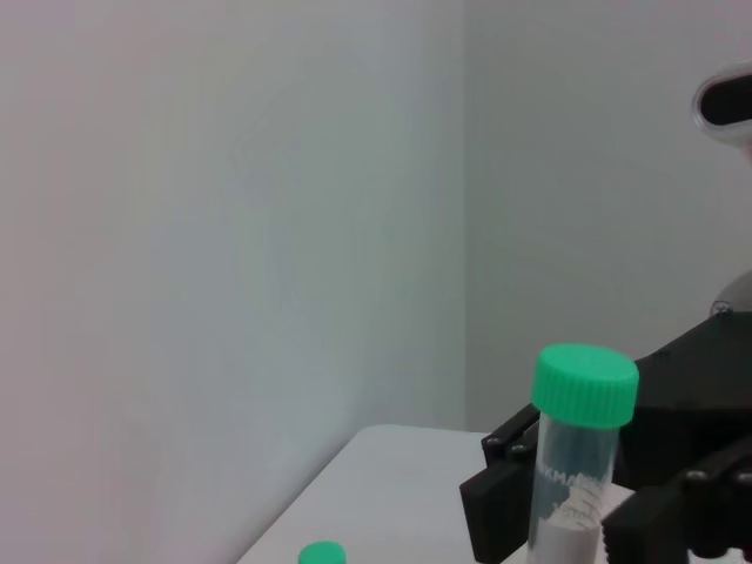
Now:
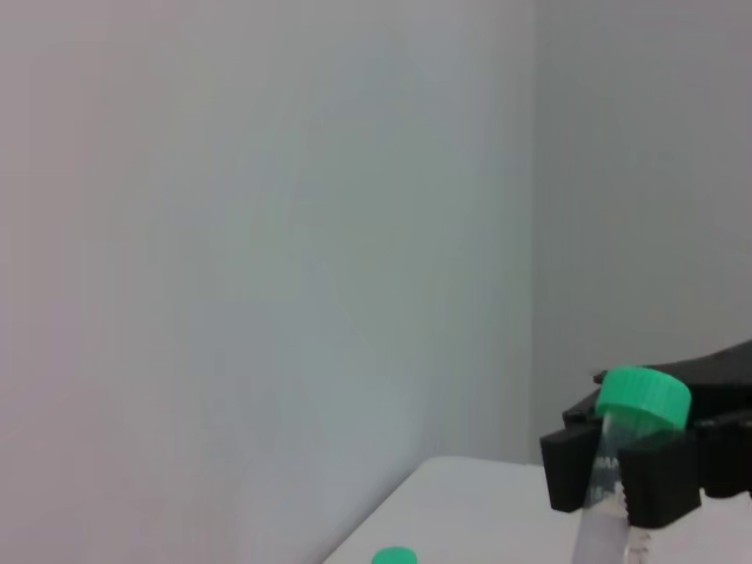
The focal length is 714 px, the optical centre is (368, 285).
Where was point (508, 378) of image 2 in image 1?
[442, 342]
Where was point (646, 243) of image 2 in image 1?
[576, 203]
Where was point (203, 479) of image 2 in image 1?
[120, 472]
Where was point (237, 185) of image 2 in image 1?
[146, 154]
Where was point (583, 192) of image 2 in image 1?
[514, 152]
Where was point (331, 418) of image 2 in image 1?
[260, 396]
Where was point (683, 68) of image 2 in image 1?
[612, 25]
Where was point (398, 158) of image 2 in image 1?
[324, 120]
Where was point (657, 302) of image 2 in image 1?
[586, 262]
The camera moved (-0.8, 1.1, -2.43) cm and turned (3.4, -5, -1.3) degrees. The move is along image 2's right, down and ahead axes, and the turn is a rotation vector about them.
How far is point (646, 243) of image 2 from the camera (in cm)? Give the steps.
In image 1: (576, 203)
Lens distortion: small
With the camera's turn undone = (576, 203) rotated by (-3.4, 5, 1.3) degrees = (646, 249)
Parallax in y = 249 - 243 = 6 px, too small to triangulate
Depth by eye ~ 100.9 cm
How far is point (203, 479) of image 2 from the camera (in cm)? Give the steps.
In image 1: (120, 472)
Lens distortion: small
With the camera's turn undone = (120, 472) rotated by (-3.4, 5, 1.3) degrees = (180, 507)
Parallax in y = 507 - 479 = 28 px
Pixels from centre = 507 - 285 = 222 px
Depth = (focal length * move down - pixels from centre * move ahead) / parallax = (714 * 1.1 - 222 * (-2.43)) / 28 = (785.4 - (-539.46)) / 28 = 1324.86 / 28 = 47.3 cm
